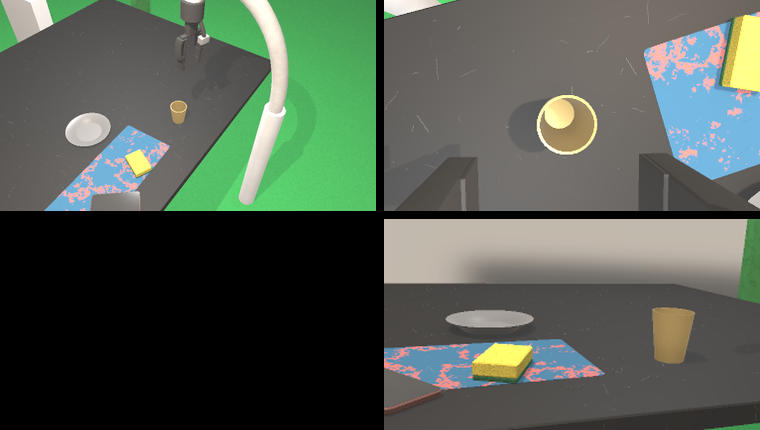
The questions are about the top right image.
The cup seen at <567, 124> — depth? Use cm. 39.7 centimetres
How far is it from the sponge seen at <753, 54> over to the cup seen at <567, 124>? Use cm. 25.2 centimetres
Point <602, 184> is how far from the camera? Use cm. 42.0 centimetres
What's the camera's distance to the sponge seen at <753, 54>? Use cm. 39.9 centimetres
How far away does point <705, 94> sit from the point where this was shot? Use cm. 42.5 centimetres
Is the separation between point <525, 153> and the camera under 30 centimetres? no
